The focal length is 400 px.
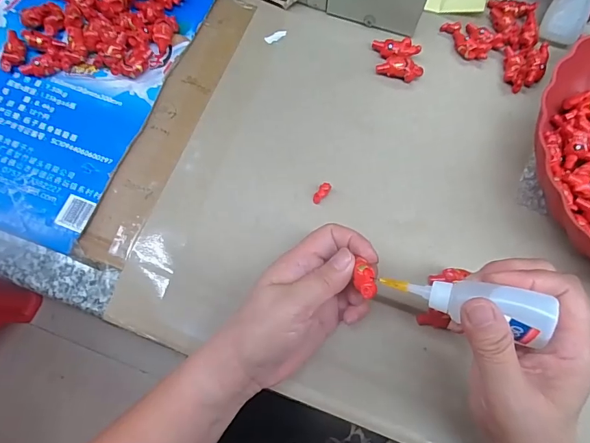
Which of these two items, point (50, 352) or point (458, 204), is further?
point (50, 352)

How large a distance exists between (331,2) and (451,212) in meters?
0.228

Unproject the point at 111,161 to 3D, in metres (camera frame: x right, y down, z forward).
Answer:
(-0.152, -0.050, 0.332)

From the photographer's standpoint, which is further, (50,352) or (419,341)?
(50,352)

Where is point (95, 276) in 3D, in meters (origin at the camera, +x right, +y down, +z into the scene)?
(-0.155, 0.043, 0.313)

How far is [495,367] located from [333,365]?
0.120m

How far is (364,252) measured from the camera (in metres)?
0.262

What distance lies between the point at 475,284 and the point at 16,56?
0.409 metres

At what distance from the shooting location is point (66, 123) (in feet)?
1.129

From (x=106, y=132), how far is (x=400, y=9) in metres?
0.282

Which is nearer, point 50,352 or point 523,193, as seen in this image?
point 523,193

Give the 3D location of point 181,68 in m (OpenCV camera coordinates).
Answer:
(-0.103, -0.138, 0.365)

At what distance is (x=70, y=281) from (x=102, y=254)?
0.031m

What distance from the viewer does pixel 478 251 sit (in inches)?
12.53

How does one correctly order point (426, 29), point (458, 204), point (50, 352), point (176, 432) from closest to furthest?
point (176, 432) → point (458, 204) → point (426, 29) → point (50, 352)

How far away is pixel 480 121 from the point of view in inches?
14.16

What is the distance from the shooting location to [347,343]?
0.296 m

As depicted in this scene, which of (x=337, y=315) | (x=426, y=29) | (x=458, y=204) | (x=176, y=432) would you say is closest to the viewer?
(x=176, y=432)

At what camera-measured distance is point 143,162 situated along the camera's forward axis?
33.8 cm

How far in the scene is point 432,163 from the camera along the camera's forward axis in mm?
343

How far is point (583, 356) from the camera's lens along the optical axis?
20.1cm

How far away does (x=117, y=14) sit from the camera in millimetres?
362

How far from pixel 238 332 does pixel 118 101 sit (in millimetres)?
236
